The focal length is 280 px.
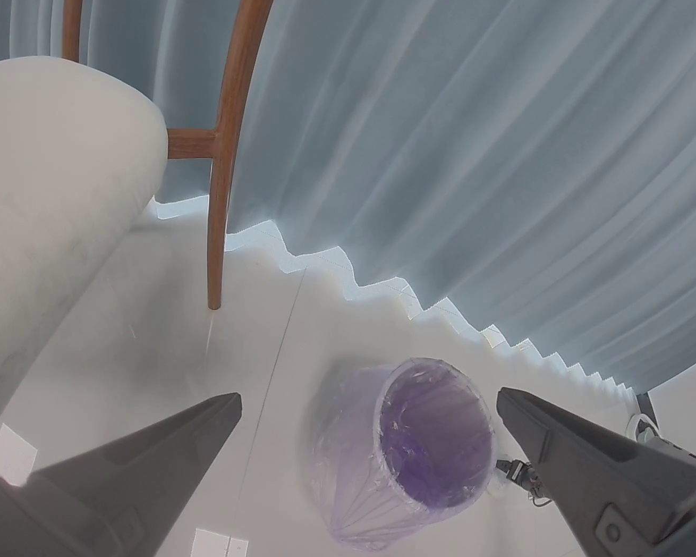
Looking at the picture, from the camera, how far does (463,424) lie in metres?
0.433

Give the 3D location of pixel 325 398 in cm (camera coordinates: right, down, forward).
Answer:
(-4.8, 25.2, 55.9)

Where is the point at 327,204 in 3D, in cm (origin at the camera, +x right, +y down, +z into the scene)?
(-4.5, -15.7, 57.6)

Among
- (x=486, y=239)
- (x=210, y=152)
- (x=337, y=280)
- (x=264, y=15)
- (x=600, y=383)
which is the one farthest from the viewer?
(x=600, y=383)

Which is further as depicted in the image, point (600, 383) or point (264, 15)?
point (600, 383)

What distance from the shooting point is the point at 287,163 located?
585mm

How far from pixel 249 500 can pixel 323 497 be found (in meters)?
0.135

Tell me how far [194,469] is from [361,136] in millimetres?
495

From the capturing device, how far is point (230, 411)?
0.300ft

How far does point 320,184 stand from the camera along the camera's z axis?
53.2 cm

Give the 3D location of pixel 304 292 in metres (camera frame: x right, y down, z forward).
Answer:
(-0.109, 0.035, 0.691)

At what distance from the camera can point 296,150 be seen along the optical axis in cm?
56.5

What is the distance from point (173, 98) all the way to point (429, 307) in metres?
0.815

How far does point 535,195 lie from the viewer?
0.496 meters

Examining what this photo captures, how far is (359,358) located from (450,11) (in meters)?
0.704

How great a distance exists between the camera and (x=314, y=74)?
0.425m

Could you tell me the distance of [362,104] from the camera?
0.404 m

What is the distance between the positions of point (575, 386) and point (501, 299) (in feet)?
2.550

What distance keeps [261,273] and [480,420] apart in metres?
0.562

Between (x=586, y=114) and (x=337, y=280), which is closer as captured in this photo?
(x=586, y=114)

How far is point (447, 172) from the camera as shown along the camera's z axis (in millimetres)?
469

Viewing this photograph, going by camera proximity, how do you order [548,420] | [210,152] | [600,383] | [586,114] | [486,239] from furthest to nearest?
[600,383]
[486,239]
[586,114]
[210,152]
[548,420]

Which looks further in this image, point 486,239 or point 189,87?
point 486,239
